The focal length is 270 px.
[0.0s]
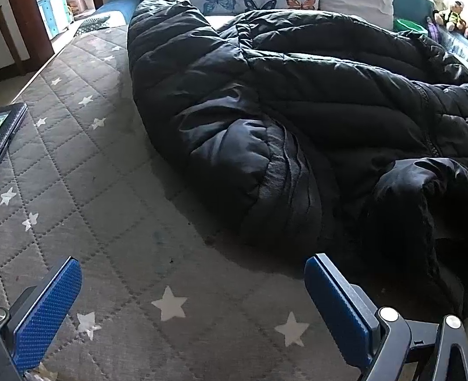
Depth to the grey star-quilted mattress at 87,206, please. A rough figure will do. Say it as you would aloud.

Twenty-seven centimetres

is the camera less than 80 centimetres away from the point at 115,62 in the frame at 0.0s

Yes

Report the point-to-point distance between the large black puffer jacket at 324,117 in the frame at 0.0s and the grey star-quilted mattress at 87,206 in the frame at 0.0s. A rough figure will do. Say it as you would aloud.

Twenty-seven centimetres

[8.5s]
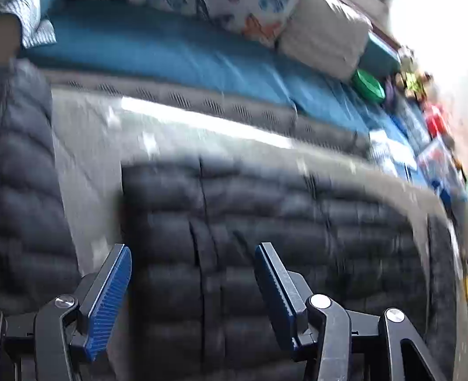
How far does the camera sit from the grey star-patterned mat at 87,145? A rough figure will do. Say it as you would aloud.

Twenty-seven centimetres

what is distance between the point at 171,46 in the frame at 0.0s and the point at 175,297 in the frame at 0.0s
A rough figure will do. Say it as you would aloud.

Twenty-eight centimetres

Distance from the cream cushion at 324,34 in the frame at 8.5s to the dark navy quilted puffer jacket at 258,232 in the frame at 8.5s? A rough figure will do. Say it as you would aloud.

One hundred seventy-one centimetres

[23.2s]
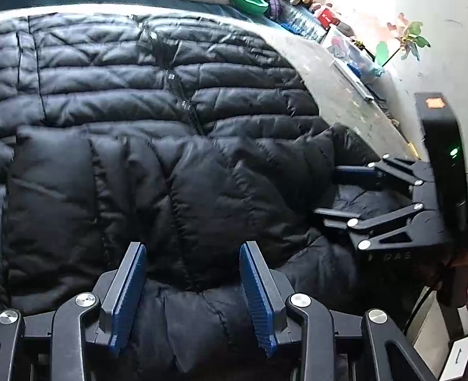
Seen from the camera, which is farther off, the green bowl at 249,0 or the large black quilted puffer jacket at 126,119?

The green bowl

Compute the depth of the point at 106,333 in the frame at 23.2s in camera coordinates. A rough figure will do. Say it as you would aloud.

Six centimetres

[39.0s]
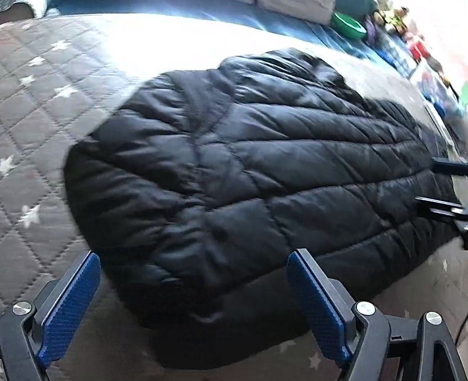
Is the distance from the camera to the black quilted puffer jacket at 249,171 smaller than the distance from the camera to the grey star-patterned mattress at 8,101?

Yes

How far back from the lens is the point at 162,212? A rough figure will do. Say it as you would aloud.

Eighteen centimetres

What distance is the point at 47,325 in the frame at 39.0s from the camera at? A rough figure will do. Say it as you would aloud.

Six centimetres

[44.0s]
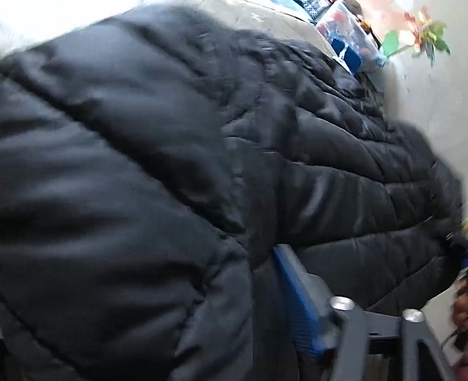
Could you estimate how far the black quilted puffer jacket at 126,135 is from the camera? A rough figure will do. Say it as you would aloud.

Eight centimetres

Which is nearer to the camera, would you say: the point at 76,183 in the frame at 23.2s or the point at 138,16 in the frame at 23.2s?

The point at 76,183 in the frame at 23.2s

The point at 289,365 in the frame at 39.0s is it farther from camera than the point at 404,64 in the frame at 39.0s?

No

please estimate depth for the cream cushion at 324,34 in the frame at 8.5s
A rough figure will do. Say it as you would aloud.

One hundred forty-nine centimetres

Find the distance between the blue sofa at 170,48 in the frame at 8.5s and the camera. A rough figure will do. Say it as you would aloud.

One hundred seven centimetres

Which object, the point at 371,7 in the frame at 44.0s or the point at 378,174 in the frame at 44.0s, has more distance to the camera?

The point at 371,7 in the frame at 44.0s

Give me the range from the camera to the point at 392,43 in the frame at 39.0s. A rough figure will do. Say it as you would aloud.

One hundred seventy-nine centimetres

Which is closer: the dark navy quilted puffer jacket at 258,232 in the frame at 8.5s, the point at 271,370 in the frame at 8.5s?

The point at 271,370 in the frame at 8.5s

